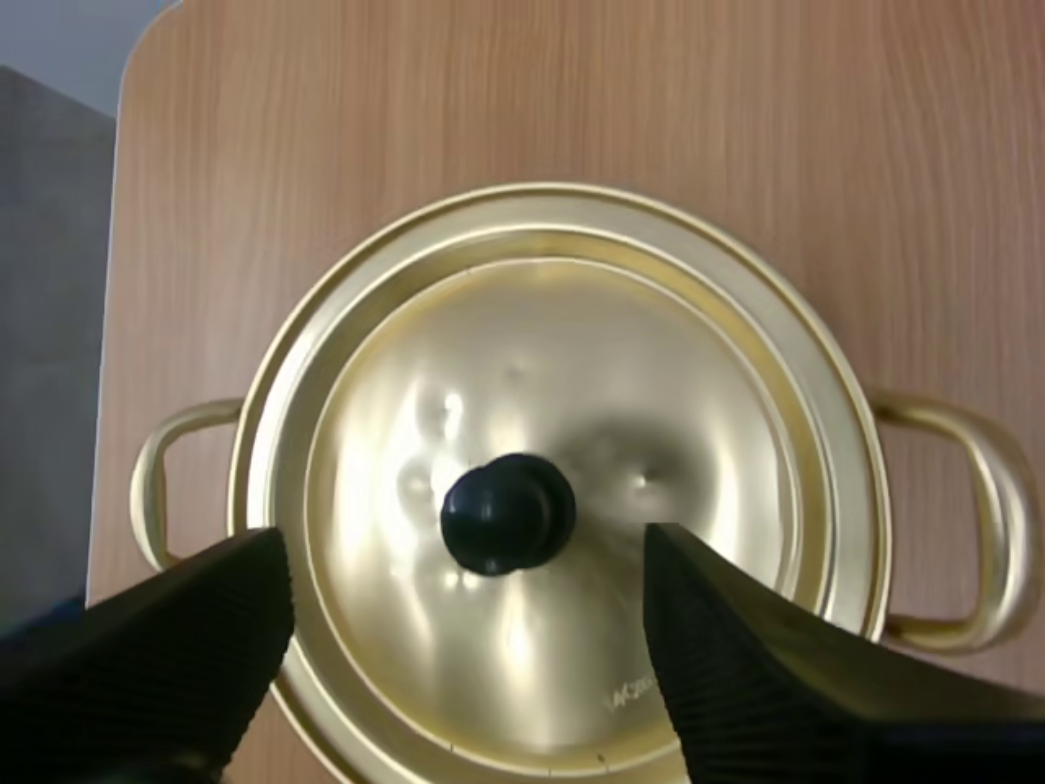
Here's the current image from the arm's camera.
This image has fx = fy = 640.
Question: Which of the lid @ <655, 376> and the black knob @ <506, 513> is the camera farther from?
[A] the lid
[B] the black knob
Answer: [A] the lid

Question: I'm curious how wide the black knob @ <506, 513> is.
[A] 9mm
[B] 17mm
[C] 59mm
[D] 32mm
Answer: [D] 32mm

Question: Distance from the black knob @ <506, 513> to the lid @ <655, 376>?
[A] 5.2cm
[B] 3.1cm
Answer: [A] 5.2cm

